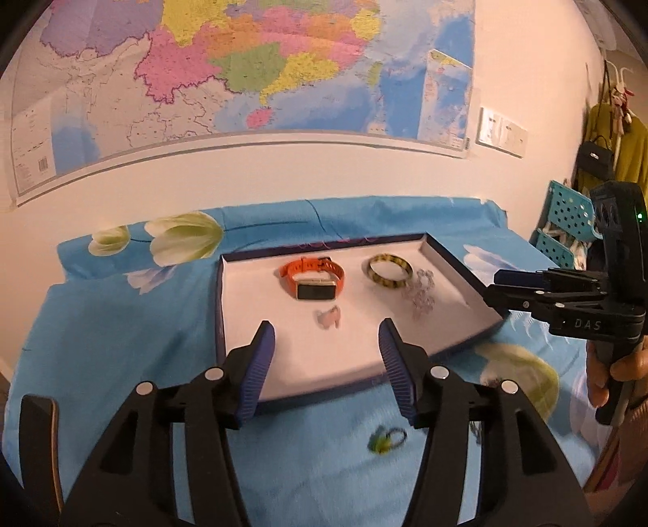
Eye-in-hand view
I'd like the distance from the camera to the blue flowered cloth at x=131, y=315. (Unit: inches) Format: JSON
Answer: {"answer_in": 8.4}
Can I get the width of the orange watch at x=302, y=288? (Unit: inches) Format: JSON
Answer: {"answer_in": 2.7}
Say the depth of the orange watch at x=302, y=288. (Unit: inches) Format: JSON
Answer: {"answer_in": 10.2}
